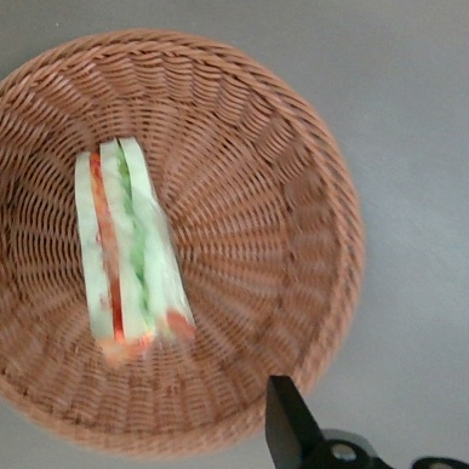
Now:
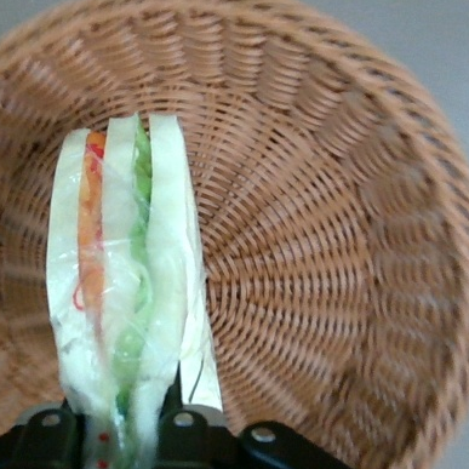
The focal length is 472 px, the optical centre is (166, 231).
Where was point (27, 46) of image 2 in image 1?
[56, 64]
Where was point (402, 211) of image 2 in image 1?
[308, 203]
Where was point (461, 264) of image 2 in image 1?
[340, 240]
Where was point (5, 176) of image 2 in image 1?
[25, 155]
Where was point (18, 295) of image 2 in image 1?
[25, 247]
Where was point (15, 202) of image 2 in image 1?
[30, 176]
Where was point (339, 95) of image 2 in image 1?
[269, 118]
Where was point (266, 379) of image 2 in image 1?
[207, 323]
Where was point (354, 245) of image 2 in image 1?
[277, 227]
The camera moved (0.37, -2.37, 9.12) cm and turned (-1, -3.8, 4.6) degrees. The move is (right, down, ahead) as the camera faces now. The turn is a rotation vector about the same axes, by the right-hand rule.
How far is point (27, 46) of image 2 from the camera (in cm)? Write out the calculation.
In image 1: (56, 64)
Lens distortion: small
Corrected for the turn = (56, 64) rotated by (1, 3.8, -4.6) degrees = (75, 65)
Disparity in x = 75 - 27 = 48 px
Pixels from centre = 75 - 166 = -91 px
Depth = (focal length × move right - pixels from centre × move ahead) / disparity = (472 × 0.37 - (-91) × 9.12) / 48 = (174.64 - (-829.92)) / 48 = 1004.56 / 48 = 20.9 cm
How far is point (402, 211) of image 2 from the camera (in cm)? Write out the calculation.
In image 1: (308, 203)
Lens distortion: small
Corrected for the turn = (308, 203) rotated by (1, 3.8, -4.6) degrees = (340, 181)
Disparity in x = 340 - 402 = -62 px
Pixels from centre = 340 - 166 = 174 px
Depth = (focal length × move right - pixels from centre × move ahead) / disparity = (472 × 0.37 - 174 × 9.12) / (-62) = (174.64 - 1586.88) / (-62) = -1412.24 / (-62) = 22.8 cm
